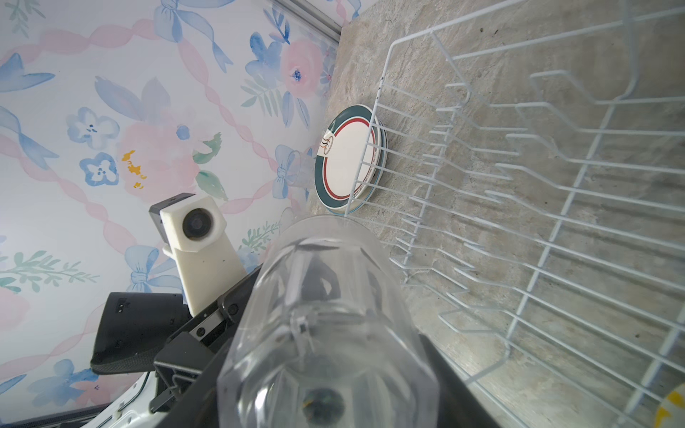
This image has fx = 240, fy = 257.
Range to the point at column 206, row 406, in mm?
Roughly 66 mm.
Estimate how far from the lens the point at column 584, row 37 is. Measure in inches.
The depth is 9.8 in.
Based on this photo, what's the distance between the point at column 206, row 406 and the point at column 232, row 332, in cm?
approx 12.1 cm
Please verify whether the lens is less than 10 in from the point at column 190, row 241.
Yes
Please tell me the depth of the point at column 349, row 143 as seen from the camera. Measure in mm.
The camera is 507 mm from the point at column 349, row 143.
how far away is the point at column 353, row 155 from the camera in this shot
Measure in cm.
Around 49.5 cm.
